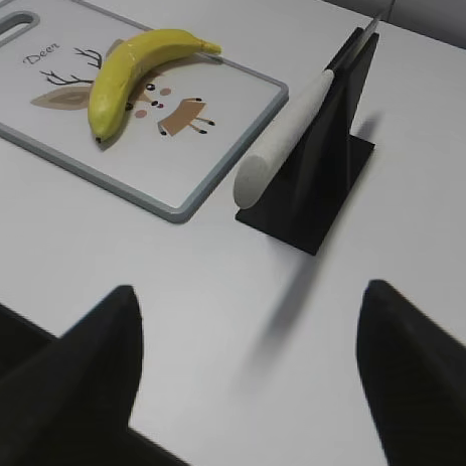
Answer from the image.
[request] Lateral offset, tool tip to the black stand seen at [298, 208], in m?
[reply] right by 0.042 m
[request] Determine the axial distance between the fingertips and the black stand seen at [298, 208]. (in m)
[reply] 0.277 m
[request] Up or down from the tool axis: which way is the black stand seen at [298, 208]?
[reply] down
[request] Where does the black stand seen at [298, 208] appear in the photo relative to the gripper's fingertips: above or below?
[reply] above
